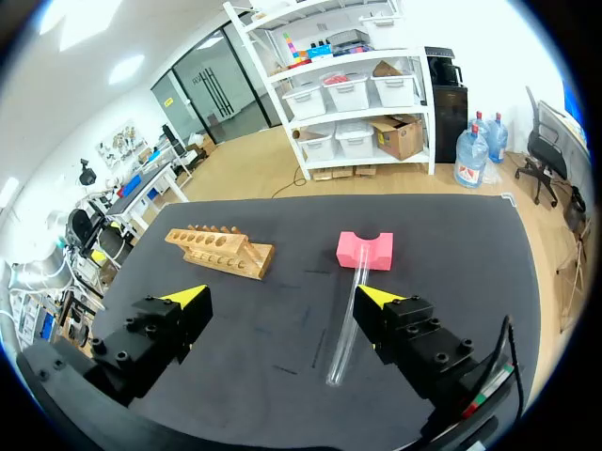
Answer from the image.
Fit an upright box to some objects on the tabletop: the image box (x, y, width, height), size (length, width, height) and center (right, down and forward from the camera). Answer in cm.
pink foam block: [337, 232, 56, 39], [7.9, 4.0, 4.1], [9.7, 4.2, 28.5] cm

